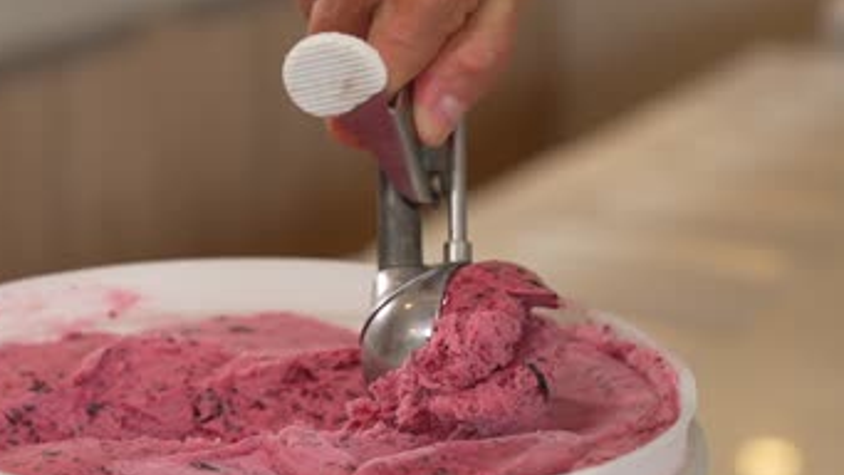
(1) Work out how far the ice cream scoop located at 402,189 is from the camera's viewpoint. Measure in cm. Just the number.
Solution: 86.5
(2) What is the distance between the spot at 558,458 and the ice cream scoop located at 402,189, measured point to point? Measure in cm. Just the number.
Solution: 13.9
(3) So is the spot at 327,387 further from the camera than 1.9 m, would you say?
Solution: Nope.
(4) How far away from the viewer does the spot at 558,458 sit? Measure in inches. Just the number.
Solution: 29.8
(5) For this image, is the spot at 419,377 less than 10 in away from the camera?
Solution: Nope.
